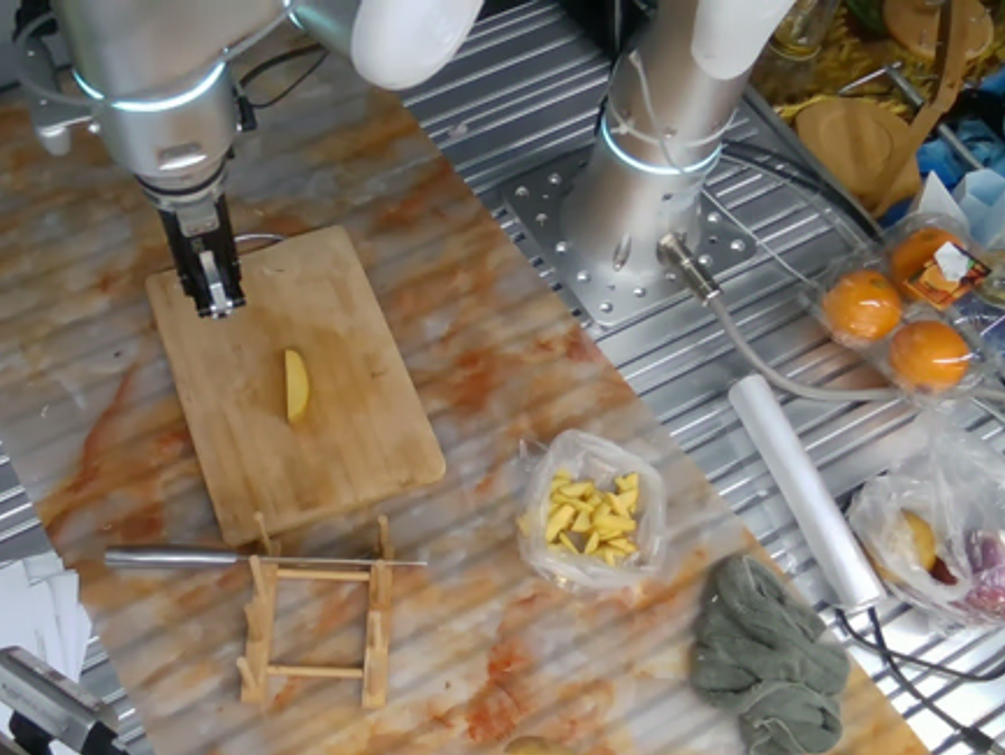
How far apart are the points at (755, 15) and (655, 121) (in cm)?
14.8
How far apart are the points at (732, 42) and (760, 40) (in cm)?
4.2
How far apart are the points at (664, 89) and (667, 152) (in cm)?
7.8
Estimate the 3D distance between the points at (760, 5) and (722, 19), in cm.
3.6
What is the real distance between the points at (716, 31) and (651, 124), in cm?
13.8
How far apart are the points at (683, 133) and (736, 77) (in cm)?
7.2
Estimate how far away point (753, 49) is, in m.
0.96
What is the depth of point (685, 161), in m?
1.07
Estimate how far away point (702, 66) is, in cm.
95.7
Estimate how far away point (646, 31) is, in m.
0.99
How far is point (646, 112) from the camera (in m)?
1.03
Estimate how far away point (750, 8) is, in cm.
89.3
